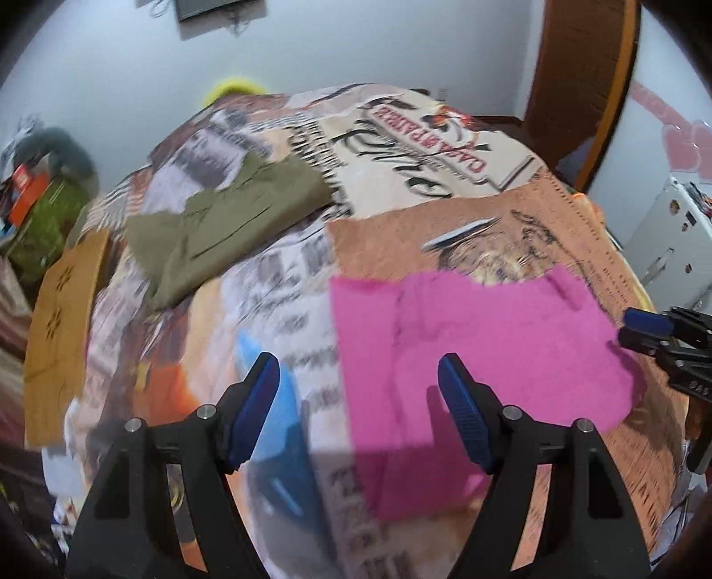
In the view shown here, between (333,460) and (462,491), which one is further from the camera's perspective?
(333,460)

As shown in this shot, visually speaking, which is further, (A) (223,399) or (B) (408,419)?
(B) (408,419)

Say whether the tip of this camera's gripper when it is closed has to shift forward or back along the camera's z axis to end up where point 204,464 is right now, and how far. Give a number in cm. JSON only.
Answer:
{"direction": "back", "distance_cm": 7.9}

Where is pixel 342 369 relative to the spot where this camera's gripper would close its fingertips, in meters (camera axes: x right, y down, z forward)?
(-0.010, 0.021, 0.053)

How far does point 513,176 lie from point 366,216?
0.27m

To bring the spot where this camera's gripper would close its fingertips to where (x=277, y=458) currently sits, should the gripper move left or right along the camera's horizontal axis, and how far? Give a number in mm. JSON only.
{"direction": "left", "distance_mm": 52}

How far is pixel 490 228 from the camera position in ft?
1.03

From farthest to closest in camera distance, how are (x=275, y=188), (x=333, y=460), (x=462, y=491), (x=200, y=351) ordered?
(x=275, y=188), (x=200, y=351), (x=333, y=460), (x=462, y=491)

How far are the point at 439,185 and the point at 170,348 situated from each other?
0.41m

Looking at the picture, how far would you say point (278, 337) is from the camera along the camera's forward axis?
0.707 ft

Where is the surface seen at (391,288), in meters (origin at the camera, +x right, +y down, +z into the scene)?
(0.029, 0.000, 0.228)

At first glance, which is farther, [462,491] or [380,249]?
[380,249]

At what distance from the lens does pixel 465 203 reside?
1.134ft

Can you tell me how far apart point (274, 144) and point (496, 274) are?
45.0 cm

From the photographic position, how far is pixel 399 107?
471 mm

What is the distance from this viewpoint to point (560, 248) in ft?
0.98

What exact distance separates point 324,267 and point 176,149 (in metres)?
0.51

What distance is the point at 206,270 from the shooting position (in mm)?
290

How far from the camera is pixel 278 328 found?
0.22m

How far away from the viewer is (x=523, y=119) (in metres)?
1.65

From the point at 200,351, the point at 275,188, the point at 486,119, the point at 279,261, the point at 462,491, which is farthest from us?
the point at 486,119

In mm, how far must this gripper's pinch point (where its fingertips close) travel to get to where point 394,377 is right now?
53

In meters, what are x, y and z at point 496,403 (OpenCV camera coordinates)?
(0.046, 0.038, 0.076)

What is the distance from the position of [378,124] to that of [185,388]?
53.3cm

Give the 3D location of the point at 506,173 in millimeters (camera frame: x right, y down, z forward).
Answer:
(247, -190, 378)

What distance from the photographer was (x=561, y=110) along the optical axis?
1.23 metres

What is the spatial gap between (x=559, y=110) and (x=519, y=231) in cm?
196.9
